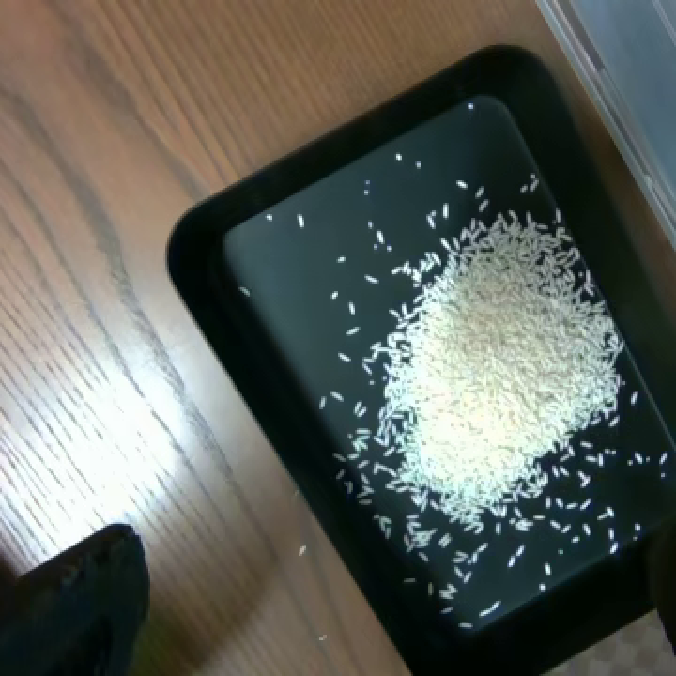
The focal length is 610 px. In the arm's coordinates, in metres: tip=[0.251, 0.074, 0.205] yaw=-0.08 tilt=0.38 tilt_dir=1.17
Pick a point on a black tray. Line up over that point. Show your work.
Black tray: pixel (479, 124)
Where the gripper would land: (341, 363)
Offset right in the image ≈ 0.068 m
Offset up in the image ≈ 0.118 m
Image right, in the arm's axes = (cos(yaw), sin(yaw)) = (cos(-0.08), sin(-0.08)) = (0.997, -0.080)
Image up, in the arm's axes = (-sin(yaw), cos(yaw)) = (0.080, 0.997)
Move = offset right × image right + offset up × image up = 0.068 × (0.997, -0.080) + 0.118 × (0.080, 0.997) = (0.077, 0.112) m
Goal = tip + move = (0.251, 0.074) + (0.077, 0.112) = (0.328, 0.186) m
Length of the move = √(0.077² + 0.112²) = 0.136 m
Lined up already (within 0.02 m)? 0.136 ≥ 0.02, so no
